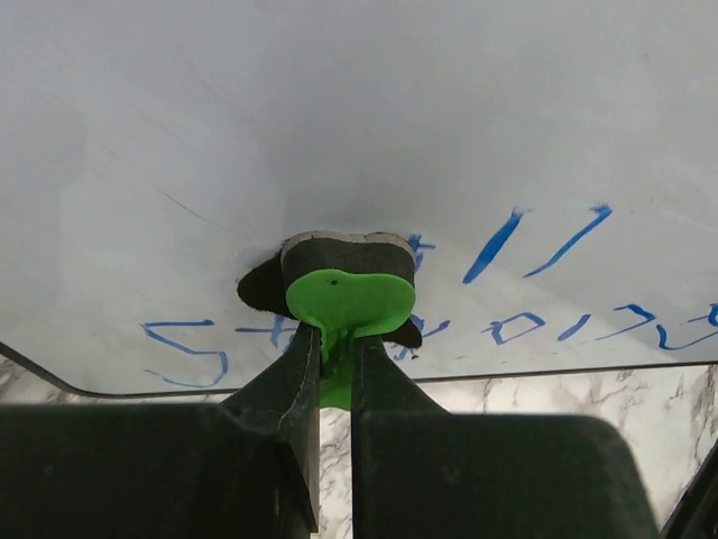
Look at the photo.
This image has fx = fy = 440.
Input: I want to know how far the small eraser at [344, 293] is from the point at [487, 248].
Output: Looks like 0.050 metres.
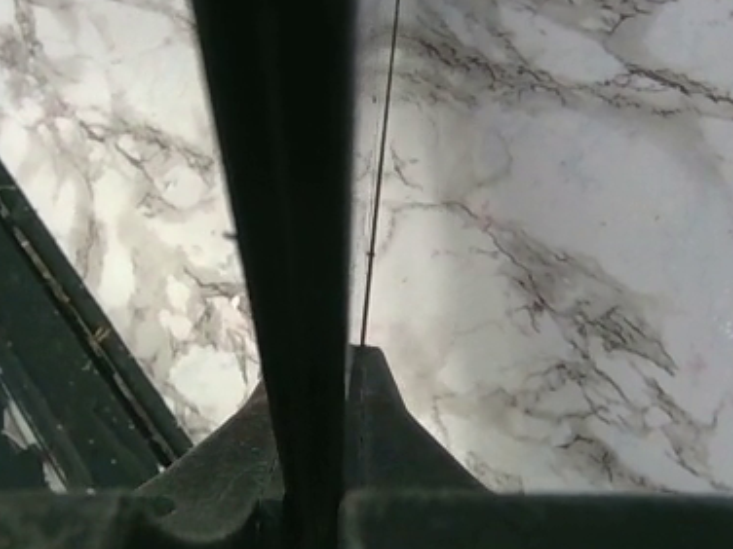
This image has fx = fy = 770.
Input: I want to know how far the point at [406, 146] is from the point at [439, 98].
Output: Looks like 0.031 metres.
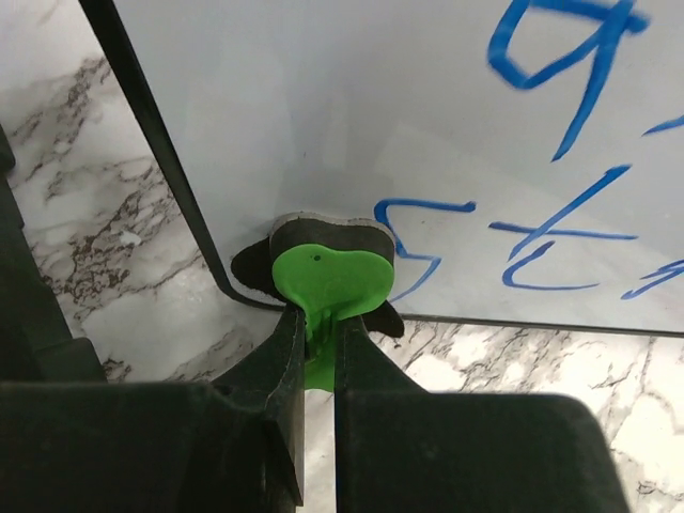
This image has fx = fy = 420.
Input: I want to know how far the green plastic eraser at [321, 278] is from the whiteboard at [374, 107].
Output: Looks like 0.051 metres.
